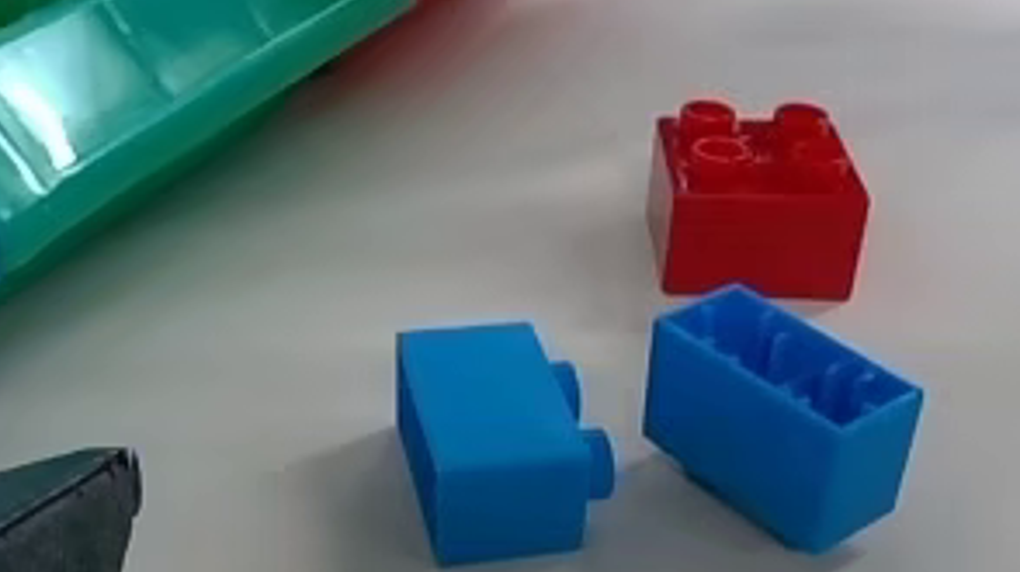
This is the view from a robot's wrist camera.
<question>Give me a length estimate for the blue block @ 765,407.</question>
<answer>Approximately 37 millimetres</answer>
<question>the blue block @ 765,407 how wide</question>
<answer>Approximately 25 millimetres</answer>
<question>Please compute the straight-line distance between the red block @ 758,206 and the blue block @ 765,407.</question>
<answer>Approximately 61 millimetres</answer>
